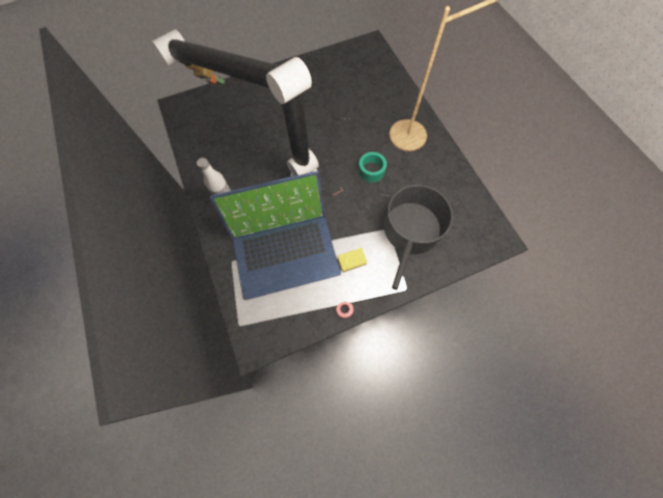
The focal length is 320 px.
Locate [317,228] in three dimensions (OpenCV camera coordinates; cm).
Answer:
(-4.8, -6.9, 110.4)

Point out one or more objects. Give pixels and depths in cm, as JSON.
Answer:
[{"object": "laptop", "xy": [279, 234], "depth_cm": 109.7}, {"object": "sponge", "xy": [352, 259], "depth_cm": 104.3}, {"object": "pot", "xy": [415, 223], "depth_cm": 111.6}]

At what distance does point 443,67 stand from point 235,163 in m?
2.027

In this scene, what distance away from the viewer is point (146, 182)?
4.354 feet

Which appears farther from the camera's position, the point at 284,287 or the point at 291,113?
the point at 284,287

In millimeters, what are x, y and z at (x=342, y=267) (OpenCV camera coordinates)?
(35, 58, 1036)

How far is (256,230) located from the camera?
108.9 centimetres

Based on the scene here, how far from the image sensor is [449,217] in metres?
1.025

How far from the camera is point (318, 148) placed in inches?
48.60

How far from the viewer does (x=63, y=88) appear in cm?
94.9

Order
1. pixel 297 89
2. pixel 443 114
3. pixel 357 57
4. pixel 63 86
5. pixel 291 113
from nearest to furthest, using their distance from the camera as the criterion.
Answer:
1. pixel 297 89
2. pixel 291 113
3. pixel 63 86
4. pixel 357 57
5. pixel 443 114

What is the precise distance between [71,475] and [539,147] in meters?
3.270

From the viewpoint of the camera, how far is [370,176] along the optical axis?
1.149 meters

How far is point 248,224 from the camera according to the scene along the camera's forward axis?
105.7 centimetres

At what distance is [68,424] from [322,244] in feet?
5.526

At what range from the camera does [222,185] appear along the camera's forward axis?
1036 millimetres

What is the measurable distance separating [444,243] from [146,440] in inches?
67.39

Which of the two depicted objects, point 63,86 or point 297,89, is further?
point 63,86
